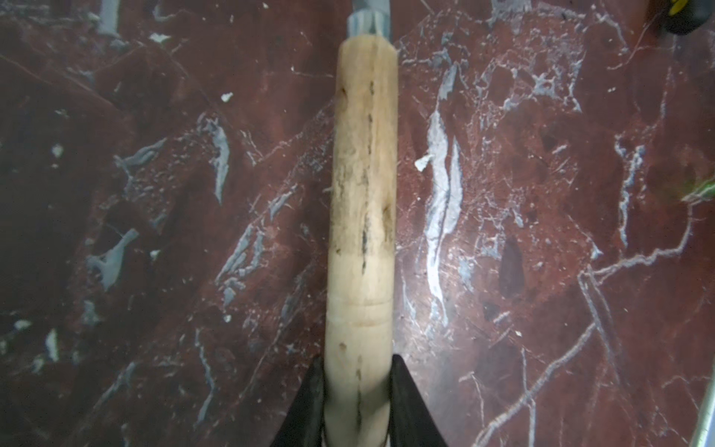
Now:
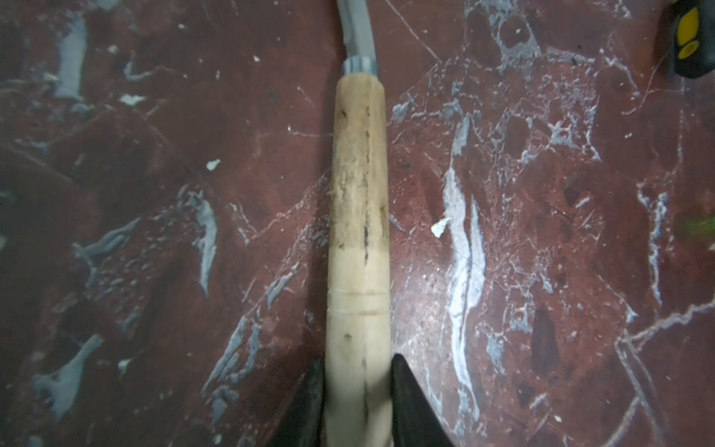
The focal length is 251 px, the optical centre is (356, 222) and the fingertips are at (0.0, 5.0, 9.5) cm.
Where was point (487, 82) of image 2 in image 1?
[476, 34]
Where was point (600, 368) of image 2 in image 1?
[561, 295]
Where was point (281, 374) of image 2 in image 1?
[280, 273]
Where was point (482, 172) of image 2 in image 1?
[465, 116]
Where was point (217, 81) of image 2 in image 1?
[231, 24]
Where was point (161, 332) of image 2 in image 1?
[183, 231]
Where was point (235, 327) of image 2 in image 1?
[243, 232]
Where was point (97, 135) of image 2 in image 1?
[131, 67]
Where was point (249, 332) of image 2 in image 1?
[254, 237]
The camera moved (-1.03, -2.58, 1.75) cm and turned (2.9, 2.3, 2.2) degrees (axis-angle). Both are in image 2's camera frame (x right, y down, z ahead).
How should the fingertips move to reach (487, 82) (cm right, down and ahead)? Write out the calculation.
Match in image 1: (476, 34)
Lens distortion: small
Without the rotation = (476, 34) rotated by (-2.9, -2.3, -2.2) degrees = (453, 52)
Parallax in x = 453 - 487 = -34 px
Pixels from centre = 453 - 356 = 97 px
Depth = (focal length * move right - pixels from centre * move ahead) / parallax = (251 * (-1.03) - 97 * 1.75) / (-34) = (-258.53 - 169.75) / (-34) = -428.28 / (-34) = 12.6 cm
Right of the camera ~ 6.6 cm
Down from the camera ~ -6.6 cm
From the fingertips = (right, down, depth) - fingertips = (6.6, -6.6, 12.6) - (0.0, 5.0, 9.5) = (6.6, -11.6, 3.1) cm
Between the fingers? no
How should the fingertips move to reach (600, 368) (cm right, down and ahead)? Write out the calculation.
Match in image 1: (561, 295)
Lens distortion: small
Without the rotation = (561, 295) rotated by (-2.9, -2.3, -2.2) degrees = (550, 299)
Parallax in y = 299 - 368 = -69 px
Pixels from centre = 299 - 222 = 77 px
Depth = (focal length * move down - pixels from centre * move ahead) / parallax = (251 * (-2.58) - 77 * 1.75) / (-69) = (-647.58 - 134.75) / (-69) = -782.33 / (-69) = 11.3 cm
Right of the camera ~ 11.0 cm
Down from the camera ~ 6.2 cm
From the fingertips = (right, down, depth) - fingertips = (11.0, 6.2, 11.3) - (0.0, 5.0, 9.5) = (11.0, 1.2, 1.8) cm
Between the fingers? no
